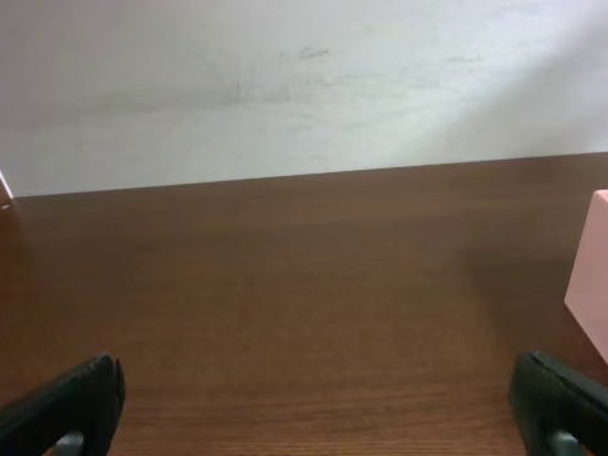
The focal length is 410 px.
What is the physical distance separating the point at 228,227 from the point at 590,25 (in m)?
0.52

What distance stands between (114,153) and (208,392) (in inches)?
18.29

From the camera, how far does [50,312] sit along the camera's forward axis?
16.24 inches

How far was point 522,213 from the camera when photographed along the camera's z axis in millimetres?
456

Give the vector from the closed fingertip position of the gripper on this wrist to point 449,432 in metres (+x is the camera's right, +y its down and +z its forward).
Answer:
(0.087, 0.092, 0.154)

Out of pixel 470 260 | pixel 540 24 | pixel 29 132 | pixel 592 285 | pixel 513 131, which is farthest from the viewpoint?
pixel 29 132

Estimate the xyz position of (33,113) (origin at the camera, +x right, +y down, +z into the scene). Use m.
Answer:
(-0.398, -0.169, 0.616)

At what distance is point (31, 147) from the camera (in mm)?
644

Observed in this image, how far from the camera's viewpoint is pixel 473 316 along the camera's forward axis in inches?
13.02

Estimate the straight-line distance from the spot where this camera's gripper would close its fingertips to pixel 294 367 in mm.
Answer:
227

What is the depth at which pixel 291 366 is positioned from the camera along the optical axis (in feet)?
1.02

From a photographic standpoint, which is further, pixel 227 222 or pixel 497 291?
pixel 227 222

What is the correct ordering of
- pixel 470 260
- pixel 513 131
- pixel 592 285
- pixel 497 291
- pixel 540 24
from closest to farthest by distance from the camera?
1. pixel 592 285
2. pixel 497 291
3. pixel 470 260
4. pixel 540 24
5. pixel 513 131

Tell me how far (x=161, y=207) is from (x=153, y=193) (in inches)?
2.24

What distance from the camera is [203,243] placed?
49.0 centimetres

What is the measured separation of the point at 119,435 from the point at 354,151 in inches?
17.92

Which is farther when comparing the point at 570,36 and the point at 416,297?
the point at 570,36

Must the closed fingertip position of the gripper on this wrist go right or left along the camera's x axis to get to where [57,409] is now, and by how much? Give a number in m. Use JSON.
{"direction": "left", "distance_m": 0.047}

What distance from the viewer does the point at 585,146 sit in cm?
56.9

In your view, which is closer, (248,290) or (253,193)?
(248,290)

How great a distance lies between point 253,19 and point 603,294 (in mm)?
483

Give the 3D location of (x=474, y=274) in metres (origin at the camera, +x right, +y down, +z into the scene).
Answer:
(0.159, 0.043, 0.377)

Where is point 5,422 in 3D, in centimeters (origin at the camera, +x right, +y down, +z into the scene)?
(-4.6, 3.0, 6.4)

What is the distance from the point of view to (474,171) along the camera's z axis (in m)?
0.57

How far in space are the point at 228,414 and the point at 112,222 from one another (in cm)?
37.9

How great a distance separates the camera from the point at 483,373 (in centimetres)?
28.2

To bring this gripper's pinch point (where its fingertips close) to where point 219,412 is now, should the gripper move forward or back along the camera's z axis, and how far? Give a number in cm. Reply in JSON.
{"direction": "forward", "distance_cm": 19.0}
